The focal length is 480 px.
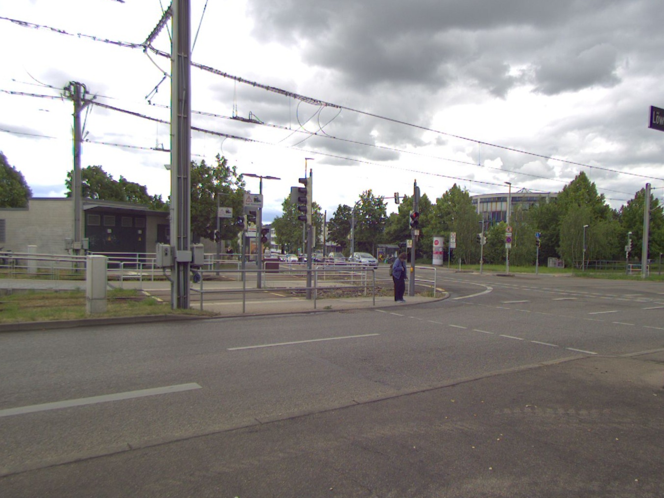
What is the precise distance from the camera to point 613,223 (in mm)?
65008

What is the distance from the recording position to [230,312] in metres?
10.8

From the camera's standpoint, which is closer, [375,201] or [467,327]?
[467,327]

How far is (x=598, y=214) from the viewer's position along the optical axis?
58.4 m

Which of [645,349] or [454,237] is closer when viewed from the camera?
[645,349]

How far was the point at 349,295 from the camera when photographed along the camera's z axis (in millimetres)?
15447

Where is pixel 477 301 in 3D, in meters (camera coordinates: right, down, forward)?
(4.47, 1.55, 14.81)

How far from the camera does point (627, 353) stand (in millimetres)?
7195

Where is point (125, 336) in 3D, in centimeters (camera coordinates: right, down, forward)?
(-340, 139, 794)

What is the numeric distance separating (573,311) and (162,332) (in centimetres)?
1016

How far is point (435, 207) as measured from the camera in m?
77.2

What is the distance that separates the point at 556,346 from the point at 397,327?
2.85m

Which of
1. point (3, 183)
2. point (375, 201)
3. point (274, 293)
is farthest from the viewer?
point (375, 201)

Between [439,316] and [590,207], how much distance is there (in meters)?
62.3

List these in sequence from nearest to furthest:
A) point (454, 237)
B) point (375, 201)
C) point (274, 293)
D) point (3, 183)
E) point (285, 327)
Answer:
point (285, 327), point (274, 293), point (3, 183), point (454, 237), point (375, 201)

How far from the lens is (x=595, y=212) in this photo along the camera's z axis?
64.7m

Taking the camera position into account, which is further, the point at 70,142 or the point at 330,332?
the point at 70,142

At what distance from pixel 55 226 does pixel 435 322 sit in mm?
24717

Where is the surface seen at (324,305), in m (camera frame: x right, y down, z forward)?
(-0.18, 1.40, 12.30)

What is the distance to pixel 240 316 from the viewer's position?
1035cm

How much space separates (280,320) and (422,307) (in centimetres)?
438

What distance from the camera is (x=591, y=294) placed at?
18365 mm

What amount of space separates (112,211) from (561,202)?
56473 mm
